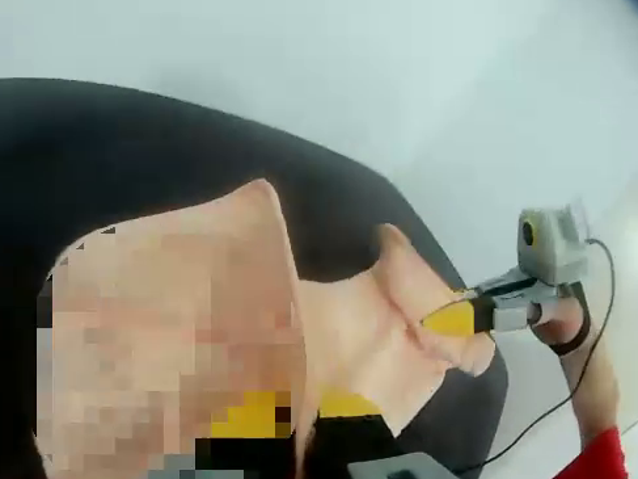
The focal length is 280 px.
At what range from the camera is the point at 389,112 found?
0.66 metres

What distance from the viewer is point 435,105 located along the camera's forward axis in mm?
710

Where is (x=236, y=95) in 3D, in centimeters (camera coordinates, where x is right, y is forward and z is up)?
(-11.1, 34.4, 20.7)

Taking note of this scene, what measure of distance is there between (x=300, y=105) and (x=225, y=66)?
181mm

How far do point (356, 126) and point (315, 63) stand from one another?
8.99 inches

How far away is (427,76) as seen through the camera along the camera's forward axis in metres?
0.60

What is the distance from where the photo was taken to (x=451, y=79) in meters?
0.63

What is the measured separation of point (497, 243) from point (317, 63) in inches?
30.82

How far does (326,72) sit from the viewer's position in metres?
0.49

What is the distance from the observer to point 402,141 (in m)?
0.79

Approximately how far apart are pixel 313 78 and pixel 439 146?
541 mm

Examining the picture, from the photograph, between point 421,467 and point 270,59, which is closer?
point 421,467

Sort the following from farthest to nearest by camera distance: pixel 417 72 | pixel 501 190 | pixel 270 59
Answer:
pixel 501 190 → pixel 417 72 → pixel 270 59

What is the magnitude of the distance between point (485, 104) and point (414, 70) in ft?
1.18

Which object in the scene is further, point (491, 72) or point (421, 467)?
point (491, 72)

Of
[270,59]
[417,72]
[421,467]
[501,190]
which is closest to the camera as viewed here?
[421,467]

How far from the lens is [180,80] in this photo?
27.8 centimetres

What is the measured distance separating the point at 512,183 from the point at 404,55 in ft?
1.84

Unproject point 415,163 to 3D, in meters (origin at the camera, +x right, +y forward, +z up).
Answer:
(0.335, 0.893, 0.265)

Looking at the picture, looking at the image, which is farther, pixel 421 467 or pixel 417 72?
pixel 417 72

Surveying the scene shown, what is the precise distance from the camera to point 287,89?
49.2 cm

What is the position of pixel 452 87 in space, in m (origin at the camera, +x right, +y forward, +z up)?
(0.401, 0.663, 0.456)

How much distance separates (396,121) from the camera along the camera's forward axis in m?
0.71
